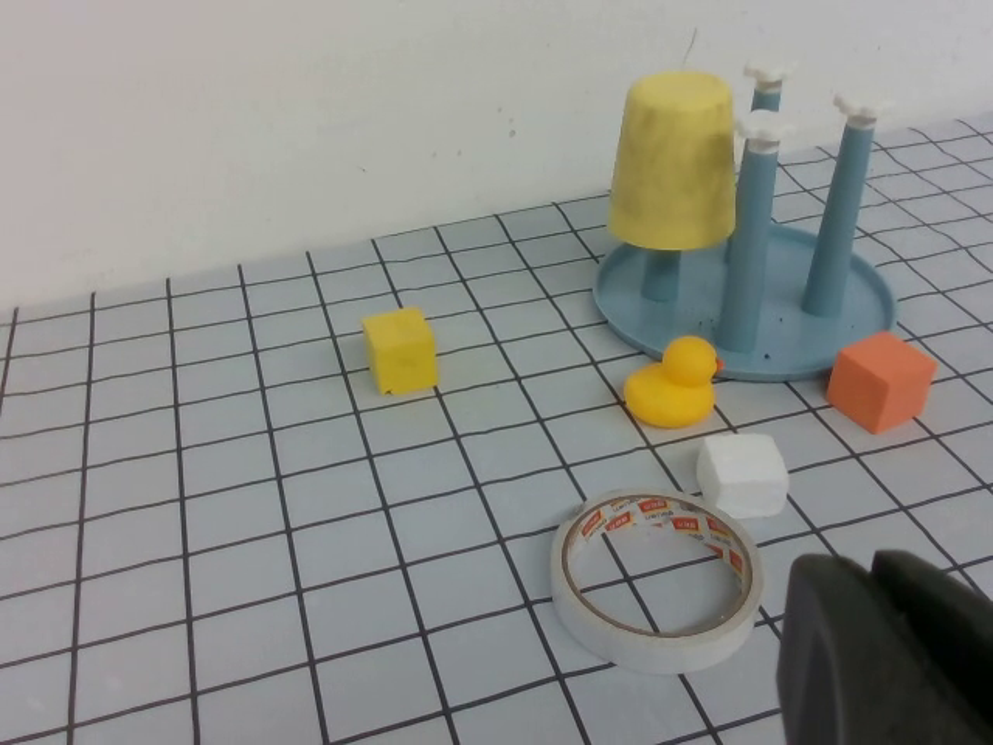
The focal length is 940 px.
| longest extent of the cup seen at 674,157 | 10.3 cm |
| the cup seen at 674,157 width across | 6.7 cm |
| the cup seen at 674,157 z-depth | 53.2 cm |
